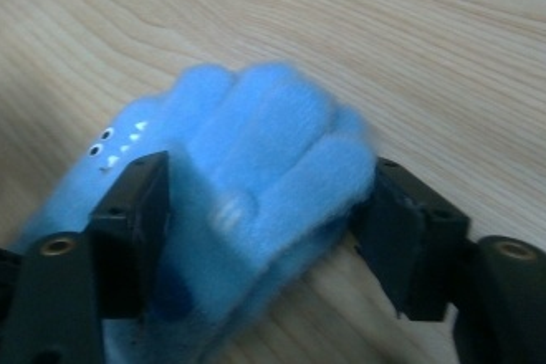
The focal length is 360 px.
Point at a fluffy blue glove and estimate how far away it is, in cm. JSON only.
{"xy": [272, 159], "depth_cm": 8.4}
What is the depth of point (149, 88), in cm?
14.5
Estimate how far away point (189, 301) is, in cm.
7.7
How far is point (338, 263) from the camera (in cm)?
10.4
